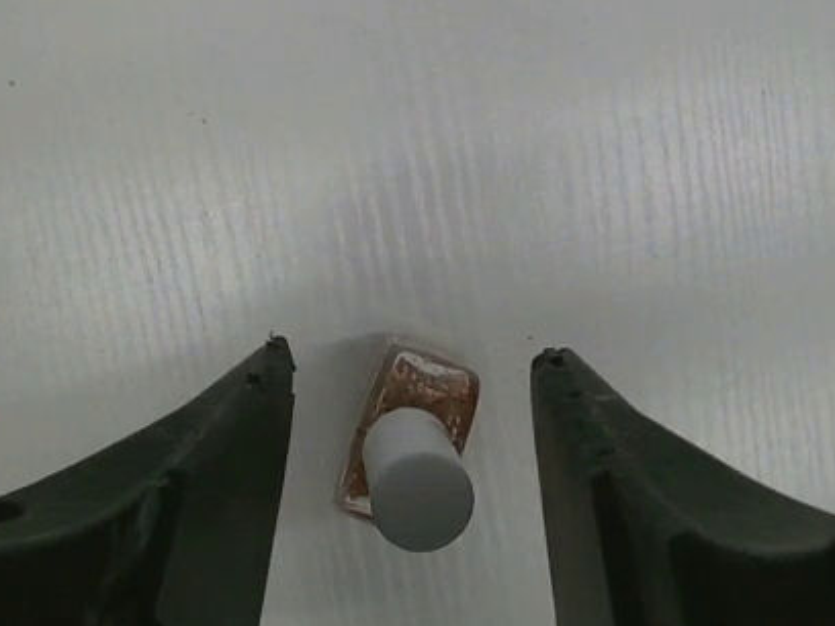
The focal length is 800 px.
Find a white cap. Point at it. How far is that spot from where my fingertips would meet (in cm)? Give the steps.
Where the fingertips would meet: at (419, 368), depth ≈ 14.9 cm
White cap: at (422, 494), depth ≈ 11.6 cm
Forward = object depth - fingertip depth = 11.6 - 14.9 = -3.3 cm
Right of the fingertips ≈ 0.2 cm
Down from the fingertips ≈ 1.4 cm
Total distance = sqrt(forward^2 + right^2 + down^2) = sqrt((-3.3)^2 + 0.2^2 + 1.4^2) = 3.6 cm
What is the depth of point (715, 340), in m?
0.193
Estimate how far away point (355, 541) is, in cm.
18.5
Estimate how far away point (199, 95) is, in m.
0.179
